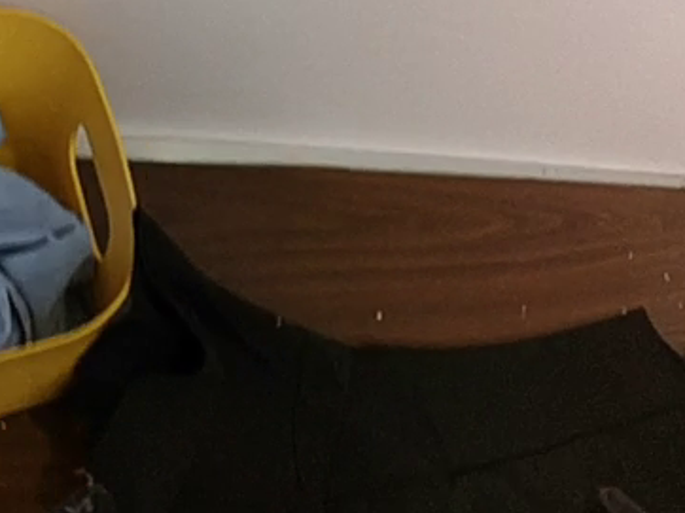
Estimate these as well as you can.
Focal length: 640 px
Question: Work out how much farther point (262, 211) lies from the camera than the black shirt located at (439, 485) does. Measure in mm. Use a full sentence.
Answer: Point (262, 211) is farther from the camera than the black shirt located at (439, 485) by 69mm.

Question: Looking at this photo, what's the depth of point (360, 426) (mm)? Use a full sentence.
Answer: The camera depth at point (360, 426) is 399mm.

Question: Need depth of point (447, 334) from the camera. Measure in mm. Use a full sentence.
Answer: Seen from the camera, point (447, 334) lies at a depth of 478mm.

